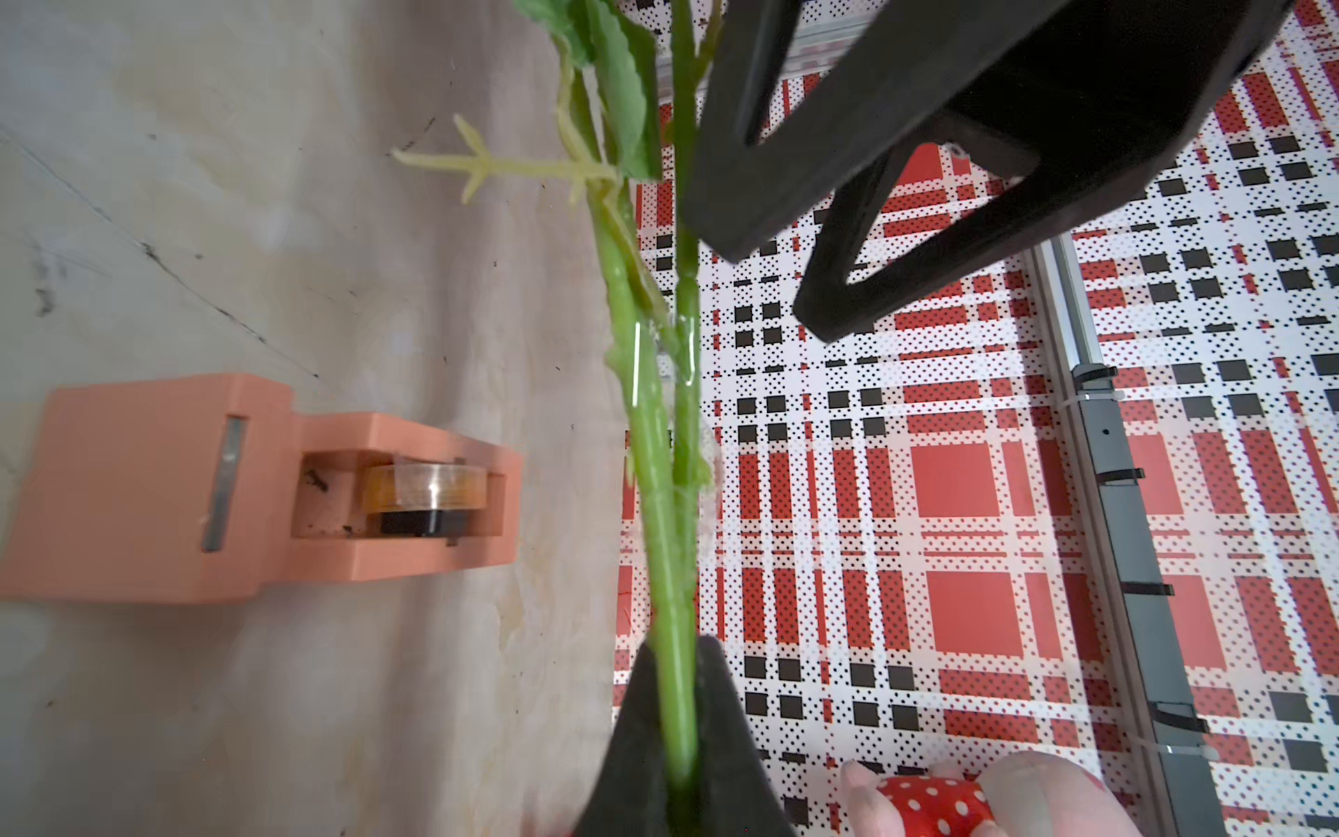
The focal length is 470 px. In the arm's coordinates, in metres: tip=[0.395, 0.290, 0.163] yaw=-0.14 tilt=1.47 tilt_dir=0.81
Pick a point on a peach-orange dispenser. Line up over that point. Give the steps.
Peach-orange dispenser: pixel (192, 495)
Going straight down, the gripper lands at: (105, 670)
Gap right in the image ≈ -0.032 m (as if seen from straight overhead; perspective puts the point's pixel right of the landing spot)
Gap up in the image ≈ 0.031 m
Image right, in the arm's axes = (cos(yaw), sin(yaw)) = (cos(-0.14), sin(-0.14)) = (0.990, -0.140)
Image up, in the arm's axes = (-sin(yaw), cos(yaw)) = (0.140, 0.990)
Move = gap right × image right + gap up × image up = -0.032 × (0.990, -0.140) + 0.031 × (0.140, 0.990) = (-0.027, 0.035) m
New position = tip + move = (0.395, 0.290) + (-0.027, 0.035) = (0.368, 0.325) m
Length of the move = √((-0.027)² + 0.035²) = 0.044 m
Lined up to begin with (within 0.02 m)? 0.044 ≥ 0.02, so no
